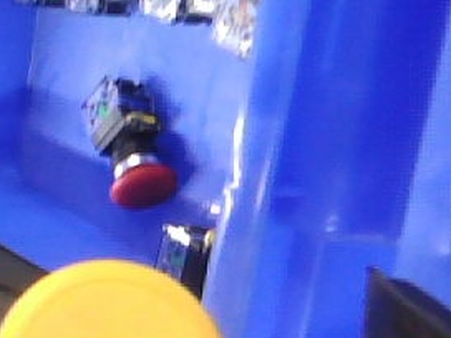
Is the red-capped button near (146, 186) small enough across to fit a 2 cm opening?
no
